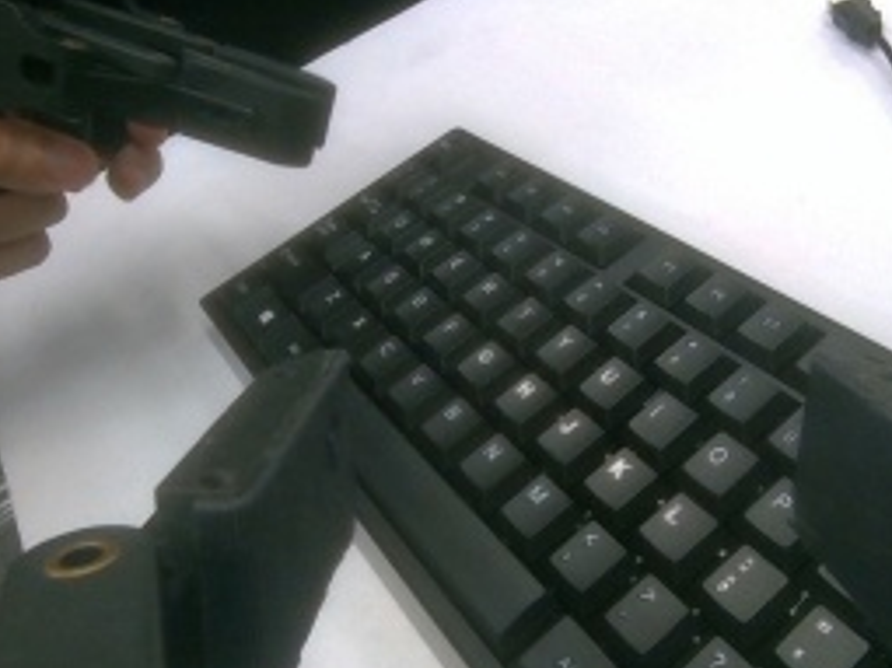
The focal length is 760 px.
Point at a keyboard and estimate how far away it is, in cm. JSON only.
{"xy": [582, 361], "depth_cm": 21.2}
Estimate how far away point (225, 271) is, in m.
0.324
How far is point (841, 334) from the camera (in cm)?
19.5
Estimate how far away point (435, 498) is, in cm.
19.7
